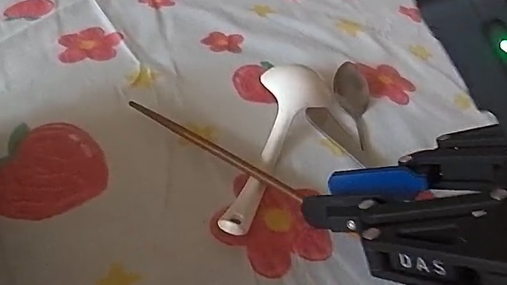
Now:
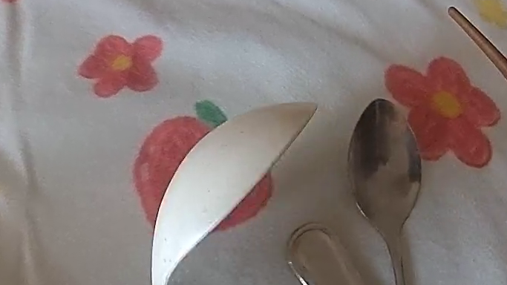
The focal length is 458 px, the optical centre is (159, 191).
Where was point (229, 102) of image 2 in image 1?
[276, 63]
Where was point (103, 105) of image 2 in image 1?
[215, 54]
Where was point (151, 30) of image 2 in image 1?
[237, 32]
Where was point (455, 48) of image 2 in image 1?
[394, 63]
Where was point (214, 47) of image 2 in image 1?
[269, 44]
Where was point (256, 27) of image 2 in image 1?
[290, 40]
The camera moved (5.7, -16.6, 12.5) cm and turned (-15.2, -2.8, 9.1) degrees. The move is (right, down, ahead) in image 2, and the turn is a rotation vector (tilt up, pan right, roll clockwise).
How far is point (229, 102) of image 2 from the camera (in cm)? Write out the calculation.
In image 1: (276, 63)
Lens distortion: too large to triangulate
Depth by eye ~ 17.1 cm
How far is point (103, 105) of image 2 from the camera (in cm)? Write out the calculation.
In image 1: (215, 54)
Lens distortion: too large to triangulate
Depth by eye ~ 17.8 cm
